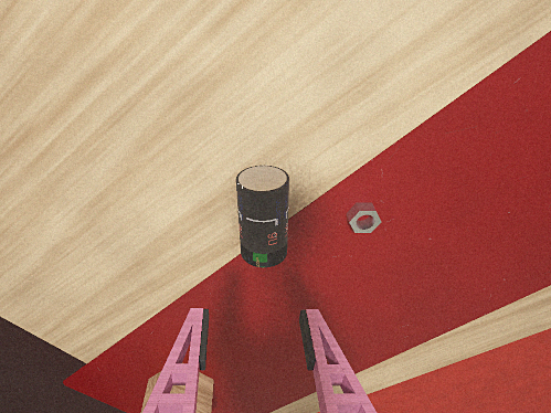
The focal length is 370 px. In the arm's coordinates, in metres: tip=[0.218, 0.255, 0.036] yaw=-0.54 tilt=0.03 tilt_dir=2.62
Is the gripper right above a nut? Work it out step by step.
Nut: pixel (363, 223)
Spot straight below the gripper: (251, 155)
Offset right in the image ≈ 0.083 m
Offset up in the image ≈ -0.048 m
Image right, in the arm's axes = (cos(yaw), sin(yaw)) = (cos(-0.54), sin(-0.54)) = (0.858, -0.514)
Image up, in the arm's axes = (-sin(yaw), cos(yaw)) = (0.514, 0.858)
Move = offset right × image right + offset up × image up = 0.083 × (0.858, -0.514) + (-0.048) × (0.514, 0.858) = (0.047, -0.084) m
Target = tip + move = (0.218, 0.255) + (0.047, -0.084) = (0.265, 0.171) m
Distance to move = √(0.047² + (-0.084)²) = 0.096 m
Lined up (within 0.02 m)? 0.096 ≥ 0.02, so no
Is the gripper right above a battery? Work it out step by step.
Battery: pixel (263, 214)
Spot straight below the gripper: (251, 155)
Offset right in the image ≈ 0.008 m
Offset up in the image ≈ -0.022 m
Image right, in the arm's axes = (cos(yaw), sin(yaw)) = (cos(-0.54), sin(-0.54)) = (0.858, -0.514)
Image up, in the arm's axes = (-sin(yaw), cos(yaw)) = (0.514, 0.858)
Move = offset right × image right + offset up × image up = 0.008 × (0.858, -0.514) + (-0.022) × (0.514, 0.858) = (-0.004, -0.023) m
Target = tip + move = (0.218, 0.255) + (-0.004, -0.023) = (0.214, 0.232) m
Distance to move = √((-0.004)² + (-0.023)²) = 0.023 m
Lined up (within 0.02 m)? 0.023 ≥ 0.02, so no
